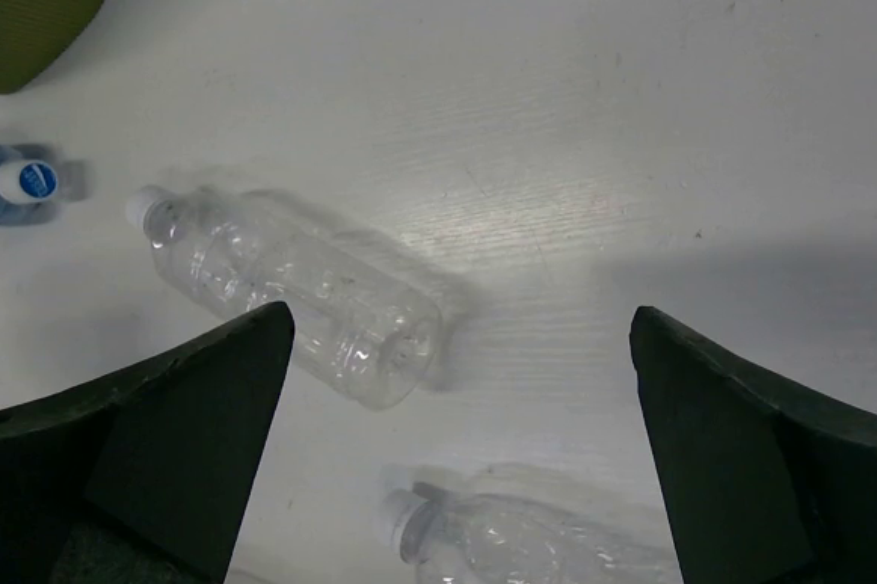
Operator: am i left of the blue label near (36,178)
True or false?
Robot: False.
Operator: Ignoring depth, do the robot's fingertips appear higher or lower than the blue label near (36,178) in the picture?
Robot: The robot's fingertips are lower in the picture.
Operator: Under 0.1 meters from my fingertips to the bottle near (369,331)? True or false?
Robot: False.
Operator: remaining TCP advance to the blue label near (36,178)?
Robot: 22.6 centimeters or so.
